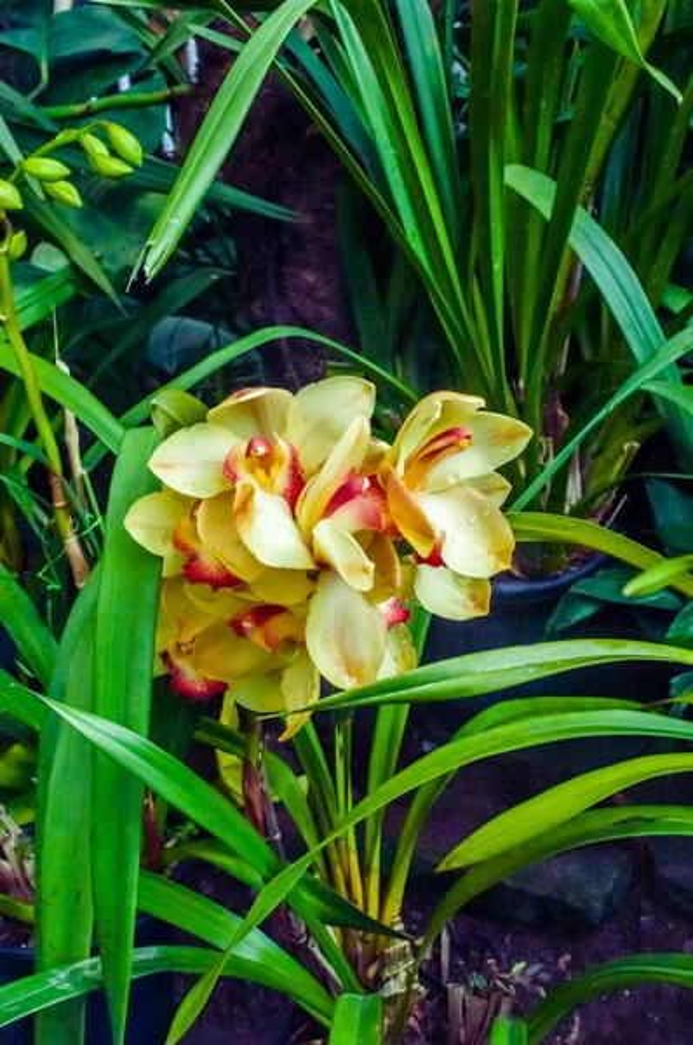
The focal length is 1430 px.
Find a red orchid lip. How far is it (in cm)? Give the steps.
Location: (192, 681)
Endpoints: (162, 659), (220, 695)
Apparent size = √((220 - 162)² + (695 - 659)²) = 68 px
True size ≈ 3.8 cm
Depth = focal length · true size / apparent size = 1430 · 3.8 / 68 = 79.9 cm
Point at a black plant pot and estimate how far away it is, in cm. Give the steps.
Location: (528, 629)
Endpoints: (427, 640), (674, 669)
Apparent size = √((674 - 427)² + (669 - 640)²) = 249 px
True size ≈ 22.6 cm
Depth = focal length · true size / apparent size = 1430 · 22.6 / 249 = 129.8 cm
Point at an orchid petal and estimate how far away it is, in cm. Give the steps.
Location: (333, 472)
Endpoints: (300, 526), (368, 420)
Apparent size = √((368 - 300)² + (526 - 420)²) = 126 px
True size ≈ 6.3 cm
Depth = focal length · true size / apparent size = 1430 · 6.3 / 126 = 71.5 cm
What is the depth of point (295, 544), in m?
0.710
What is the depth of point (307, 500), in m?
0.719
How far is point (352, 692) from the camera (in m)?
0.729
